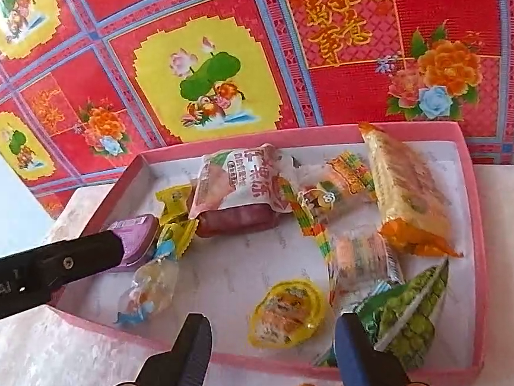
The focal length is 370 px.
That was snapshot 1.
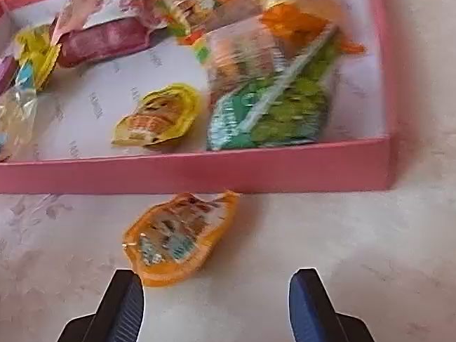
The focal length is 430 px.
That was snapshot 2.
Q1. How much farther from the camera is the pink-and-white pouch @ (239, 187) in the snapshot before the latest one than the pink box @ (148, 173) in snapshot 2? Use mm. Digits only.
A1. 80

